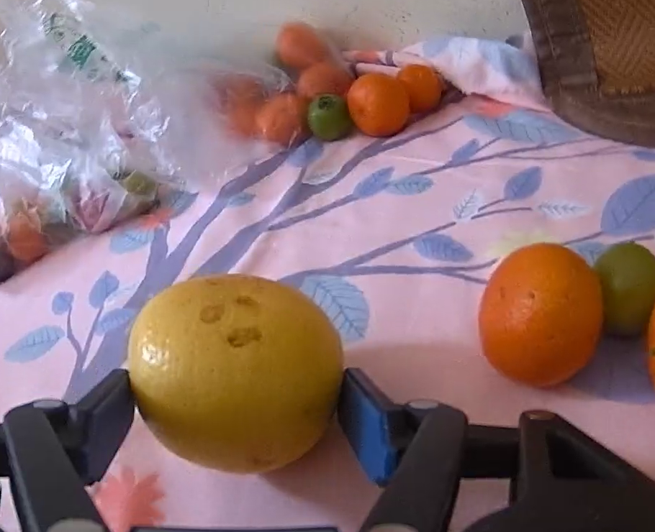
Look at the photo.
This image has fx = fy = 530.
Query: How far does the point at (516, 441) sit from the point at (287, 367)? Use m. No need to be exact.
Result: Roughly 0.05 meters in a straight line.
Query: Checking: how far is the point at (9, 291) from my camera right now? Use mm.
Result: Approximately 329 millimeters.
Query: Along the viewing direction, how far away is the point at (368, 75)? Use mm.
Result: Approximately 307 millimeters.
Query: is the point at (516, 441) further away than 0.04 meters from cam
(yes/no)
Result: Yes
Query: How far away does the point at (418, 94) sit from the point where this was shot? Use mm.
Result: It's about 313 millimeters away.
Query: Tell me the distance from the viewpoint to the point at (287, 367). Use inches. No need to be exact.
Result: Maybe 5 inches.
